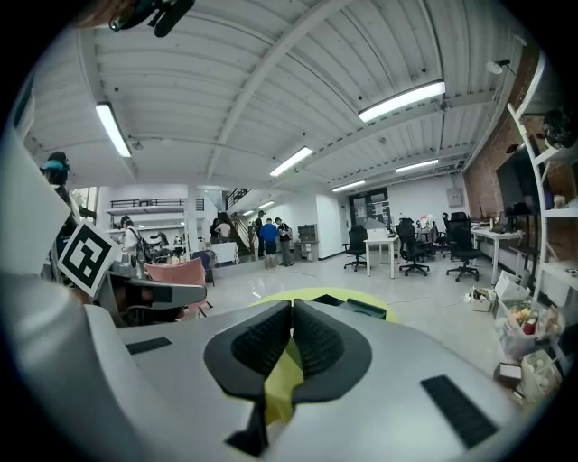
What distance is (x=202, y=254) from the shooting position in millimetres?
3223

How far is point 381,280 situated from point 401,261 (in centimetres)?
159.3

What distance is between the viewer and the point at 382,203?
5101 millimetres

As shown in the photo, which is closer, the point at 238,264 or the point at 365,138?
the point at 365,138

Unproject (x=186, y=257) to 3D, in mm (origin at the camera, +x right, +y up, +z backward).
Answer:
(-2471, -589, -2749)

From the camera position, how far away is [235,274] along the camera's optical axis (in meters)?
4.07

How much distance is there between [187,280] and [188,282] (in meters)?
0.04

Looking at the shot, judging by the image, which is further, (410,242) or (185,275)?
(410,242)

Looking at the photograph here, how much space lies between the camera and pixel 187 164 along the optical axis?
112.86 inches

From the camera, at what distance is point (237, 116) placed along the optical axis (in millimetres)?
1634

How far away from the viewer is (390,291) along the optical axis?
1.93 m

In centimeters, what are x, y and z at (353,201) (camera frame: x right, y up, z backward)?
(289.9, 144.8, -598.0)

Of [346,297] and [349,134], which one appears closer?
[346,297]

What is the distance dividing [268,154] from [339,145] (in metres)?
1.70

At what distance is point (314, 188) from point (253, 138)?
315.1 centimetres

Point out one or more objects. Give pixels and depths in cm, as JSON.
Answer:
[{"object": "box", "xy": [366, 309], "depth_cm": 36.7}]

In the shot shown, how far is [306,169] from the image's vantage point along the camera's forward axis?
415.2 cm

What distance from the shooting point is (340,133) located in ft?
8.09
